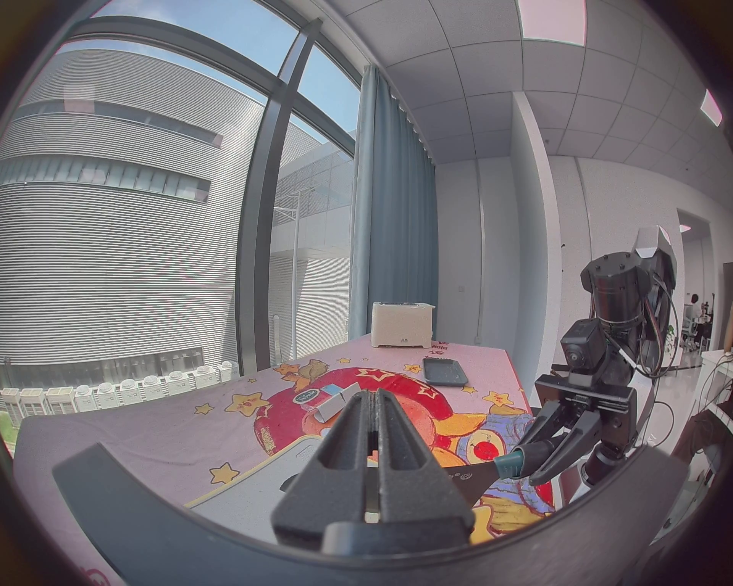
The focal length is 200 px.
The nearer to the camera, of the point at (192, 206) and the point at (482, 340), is the point at (192, 206).
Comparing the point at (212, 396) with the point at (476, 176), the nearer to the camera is the point at (212, 396).
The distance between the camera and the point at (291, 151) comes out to 3.0 ft.
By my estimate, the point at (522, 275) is 7.5 ft from the camera.
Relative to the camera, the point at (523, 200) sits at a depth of 6.5 ft.
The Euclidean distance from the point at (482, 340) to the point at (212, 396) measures 11.0 ft.
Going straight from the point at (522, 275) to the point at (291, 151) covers 9.7 ft.
